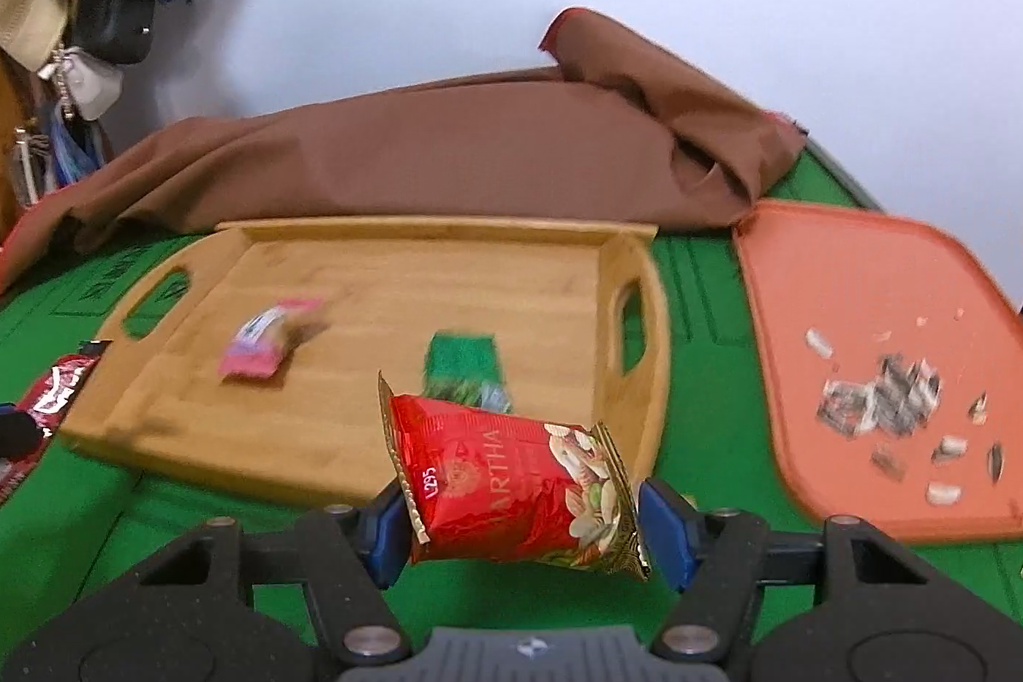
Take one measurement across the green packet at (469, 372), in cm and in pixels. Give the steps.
Actual size ≈ 4.0 cm
Edge pixels: (424, 368), (501, 375)
Size in the image = √((501 - 424)² + (375 - 368)²) = 77 px
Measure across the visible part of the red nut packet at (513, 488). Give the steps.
Actual size ≈ 3.5 cm
Edge pixels: (508, 561), (518, 417)
Size in the image = √((518 - 508)² + (561 - 417)²) = 144 px
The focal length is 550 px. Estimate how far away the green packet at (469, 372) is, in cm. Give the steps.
Depth = focal length · actual size / size in the image = 550 · 4.0 / 77 = 28.6 cm
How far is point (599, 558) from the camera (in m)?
0.129
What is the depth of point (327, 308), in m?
0.347
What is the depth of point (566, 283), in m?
0.365
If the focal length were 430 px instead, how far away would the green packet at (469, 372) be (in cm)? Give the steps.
Depth = focal length · actual size / size in the image = 430 · 4.0 / 77 = 22.3 cm
